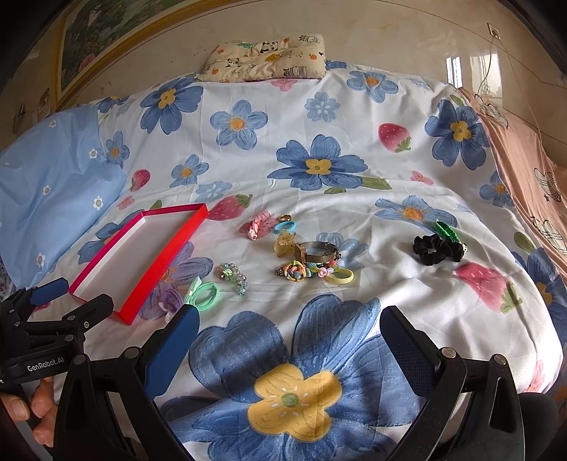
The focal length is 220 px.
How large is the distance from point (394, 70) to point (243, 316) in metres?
0.97

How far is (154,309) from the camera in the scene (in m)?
0.25

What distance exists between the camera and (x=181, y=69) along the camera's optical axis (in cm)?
65.8

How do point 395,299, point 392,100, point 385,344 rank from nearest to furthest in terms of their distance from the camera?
point 385,344 → point 395,299 → point 392,100

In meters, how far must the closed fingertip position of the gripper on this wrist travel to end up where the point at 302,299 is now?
0.12

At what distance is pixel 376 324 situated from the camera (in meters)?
0.20

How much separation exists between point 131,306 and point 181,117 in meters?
0.64

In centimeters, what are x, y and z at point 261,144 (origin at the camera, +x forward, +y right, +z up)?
(63.7, -8.1, 31.0)

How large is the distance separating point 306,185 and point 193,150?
1.362 ft

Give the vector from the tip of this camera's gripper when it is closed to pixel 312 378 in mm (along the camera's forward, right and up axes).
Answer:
(26, 20, -75)

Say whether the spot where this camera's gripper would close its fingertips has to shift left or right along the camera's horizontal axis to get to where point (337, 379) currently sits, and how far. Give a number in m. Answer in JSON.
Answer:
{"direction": "right", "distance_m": 0.042}

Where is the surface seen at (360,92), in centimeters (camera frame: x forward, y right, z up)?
(56.1, 23.8, 49.1)

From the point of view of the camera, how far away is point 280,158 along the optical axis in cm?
64.8

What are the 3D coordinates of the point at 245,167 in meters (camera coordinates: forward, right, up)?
(0.651, -0.132, 0.240)

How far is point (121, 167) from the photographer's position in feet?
2.24

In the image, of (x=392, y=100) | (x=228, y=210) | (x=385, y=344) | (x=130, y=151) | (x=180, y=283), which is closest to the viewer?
(x=385, y=344)

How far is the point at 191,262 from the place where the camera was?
0.33 m

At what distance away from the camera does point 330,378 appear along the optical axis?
0.16 meters

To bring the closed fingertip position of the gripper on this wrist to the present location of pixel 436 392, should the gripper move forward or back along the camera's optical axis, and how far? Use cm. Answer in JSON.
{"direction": "back", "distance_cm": 8.3}

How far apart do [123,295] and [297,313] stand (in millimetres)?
276

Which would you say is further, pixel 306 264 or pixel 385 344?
pixel 306 264

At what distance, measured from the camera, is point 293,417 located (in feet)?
0.45

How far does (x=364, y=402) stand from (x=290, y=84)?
2.527 feet

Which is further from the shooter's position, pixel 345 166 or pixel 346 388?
pixel 345 166

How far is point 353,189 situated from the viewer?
0.51m

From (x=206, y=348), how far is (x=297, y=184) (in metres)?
0.46
